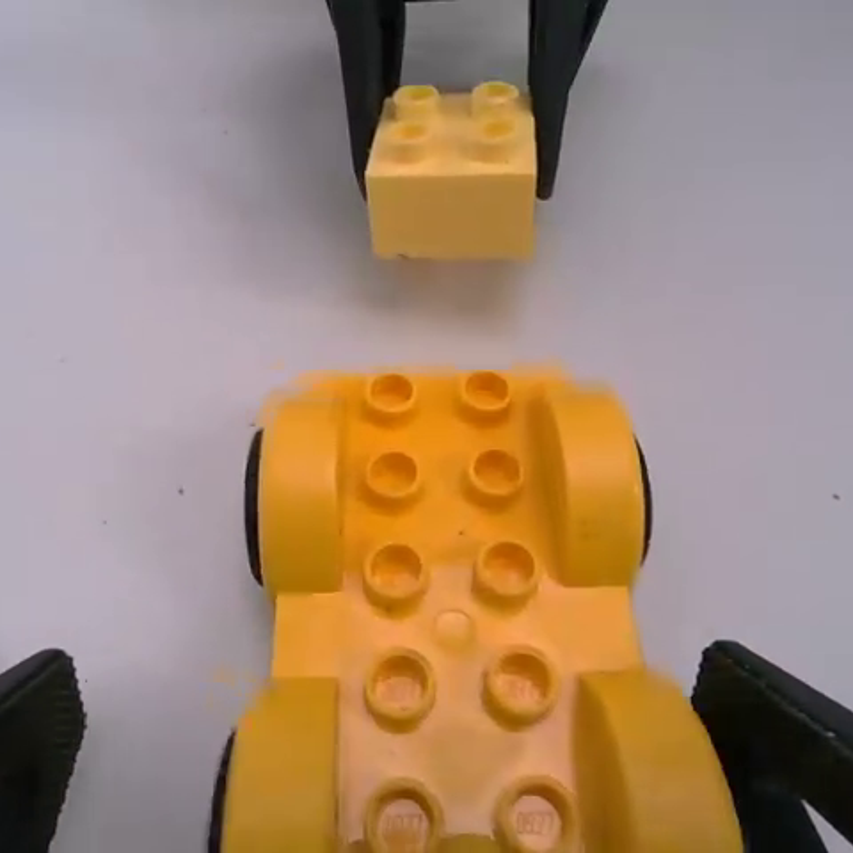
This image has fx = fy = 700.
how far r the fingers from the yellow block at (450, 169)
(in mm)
92 mm
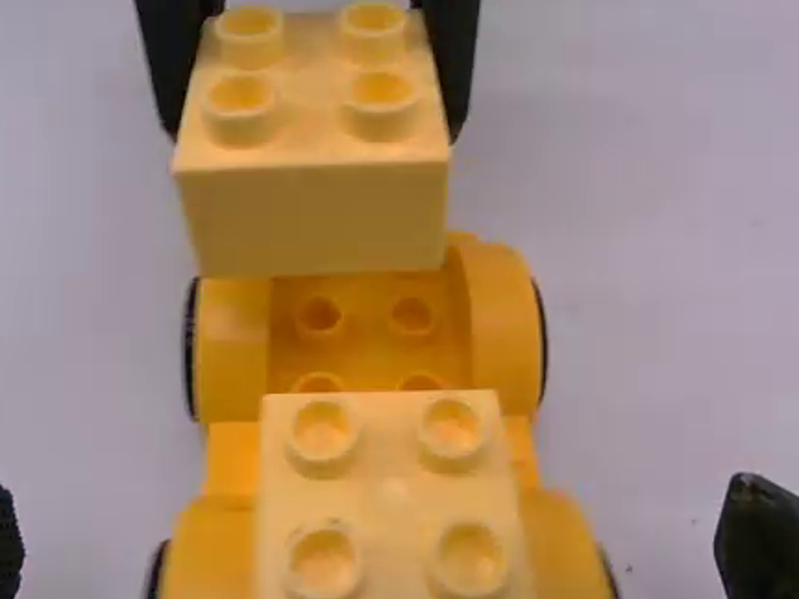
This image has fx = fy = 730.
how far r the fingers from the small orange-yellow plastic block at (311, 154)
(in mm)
48 mm
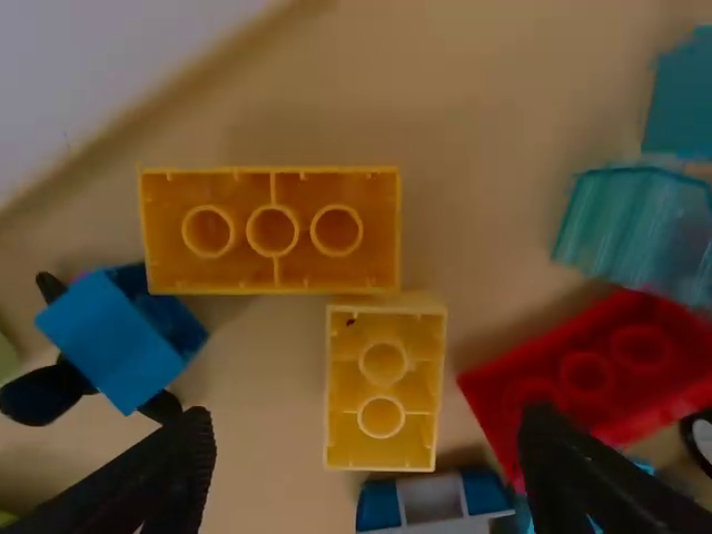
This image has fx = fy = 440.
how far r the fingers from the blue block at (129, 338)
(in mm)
64 mm
